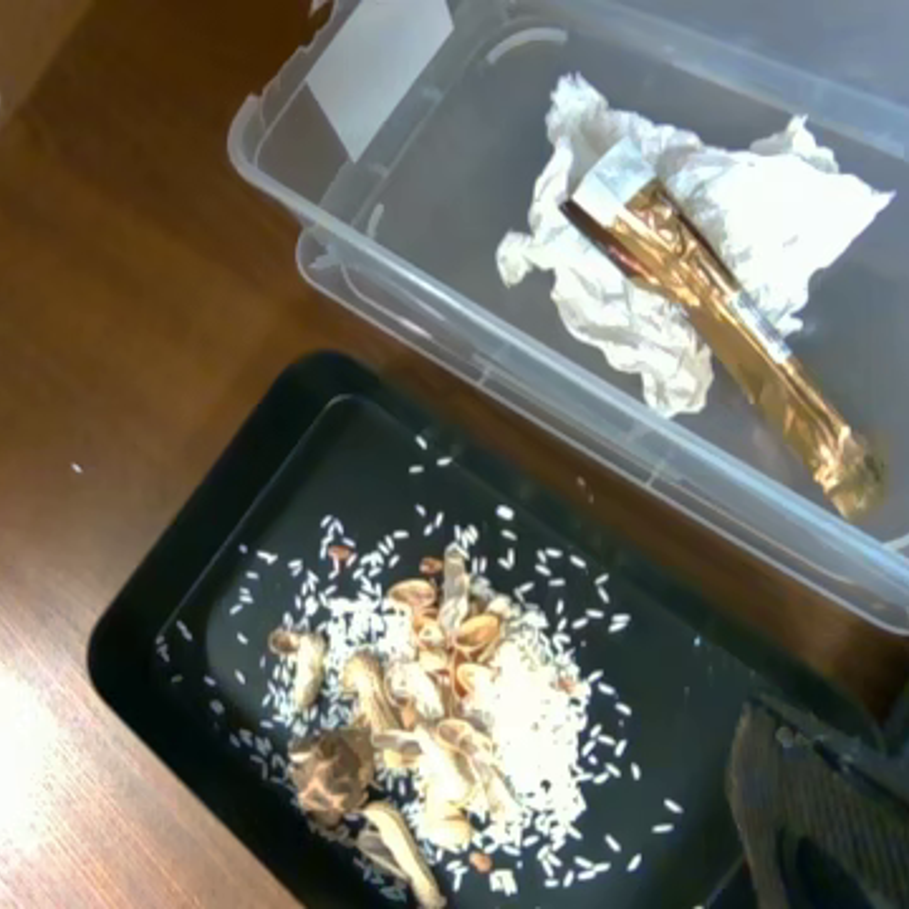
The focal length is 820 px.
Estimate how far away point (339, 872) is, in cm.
34.8
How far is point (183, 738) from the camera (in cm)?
37.8
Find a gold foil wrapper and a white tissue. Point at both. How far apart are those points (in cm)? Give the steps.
Gold foil wrapper: pixel (650, 238), depth ≈ 32.4 cm
White tissue: pixel (778, 210), depth ≈ 32.0 cm
Gap across the image ≈ 5.1 cm
Depth gap = 32.4 − 32.0 = 0.4 cm
Straight-line distance = √(gap across the image² + depth gap²) = √(5.1² + 0.4²) = 5.1 cm
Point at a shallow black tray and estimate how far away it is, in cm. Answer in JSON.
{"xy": [324, 450], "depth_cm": 39.8}
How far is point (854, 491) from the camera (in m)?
0.300
